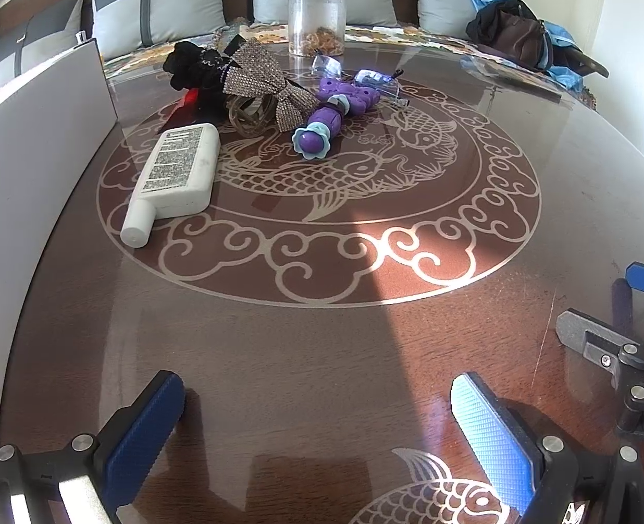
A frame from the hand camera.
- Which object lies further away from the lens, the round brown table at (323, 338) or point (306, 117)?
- Point (306, 117)
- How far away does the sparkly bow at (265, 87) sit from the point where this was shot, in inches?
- 7.5 inches
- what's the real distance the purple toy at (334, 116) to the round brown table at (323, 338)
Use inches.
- 6.1 inches
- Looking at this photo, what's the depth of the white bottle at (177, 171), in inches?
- 6.8 inches
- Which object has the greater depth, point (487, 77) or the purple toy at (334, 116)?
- Point (487, 77)
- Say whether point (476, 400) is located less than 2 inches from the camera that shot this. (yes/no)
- No
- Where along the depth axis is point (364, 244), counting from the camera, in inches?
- 6.3 inches
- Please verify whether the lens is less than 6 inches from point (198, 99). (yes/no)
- No
